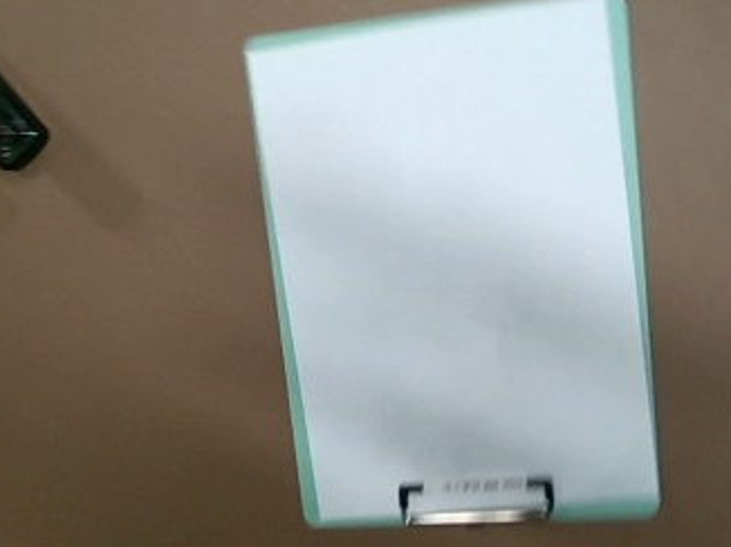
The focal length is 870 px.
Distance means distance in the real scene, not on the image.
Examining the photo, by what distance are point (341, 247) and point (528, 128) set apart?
0.131 m

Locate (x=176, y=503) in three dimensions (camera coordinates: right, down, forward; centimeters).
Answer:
(-12.6, 15.3, 57.9)

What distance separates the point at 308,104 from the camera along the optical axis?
0.522 m

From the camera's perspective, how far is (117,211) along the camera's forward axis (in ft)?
1.824

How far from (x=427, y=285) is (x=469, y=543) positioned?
0.167 meters

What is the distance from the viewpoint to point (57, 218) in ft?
1.852

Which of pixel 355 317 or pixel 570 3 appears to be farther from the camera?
pixel 355 317

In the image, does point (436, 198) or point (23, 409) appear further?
point (23, 409)

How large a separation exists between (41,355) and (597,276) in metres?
0.364

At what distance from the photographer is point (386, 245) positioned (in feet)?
1.725

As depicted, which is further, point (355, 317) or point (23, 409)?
point (23, 409)

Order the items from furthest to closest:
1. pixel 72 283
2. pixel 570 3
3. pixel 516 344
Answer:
pixel 72 283 > pixel 516 344 > pixel 570 3

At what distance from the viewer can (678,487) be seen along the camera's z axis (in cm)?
51.7

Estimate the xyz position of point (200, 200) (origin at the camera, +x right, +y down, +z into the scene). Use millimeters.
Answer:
(-103, -46, 545)

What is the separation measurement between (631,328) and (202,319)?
264 millimetres

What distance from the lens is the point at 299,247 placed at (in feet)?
1.760

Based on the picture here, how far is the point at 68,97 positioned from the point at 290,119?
146 mm

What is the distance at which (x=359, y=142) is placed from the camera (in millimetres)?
520

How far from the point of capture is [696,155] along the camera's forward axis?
488 millimetres

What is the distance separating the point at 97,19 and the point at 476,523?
39.4cm

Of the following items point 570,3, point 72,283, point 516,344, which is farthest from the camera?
point 72,283

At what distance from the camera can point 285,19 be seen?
1.701ft

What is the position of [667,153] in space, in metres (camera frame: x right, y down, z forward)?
(0.171, -0.068, 0.490)
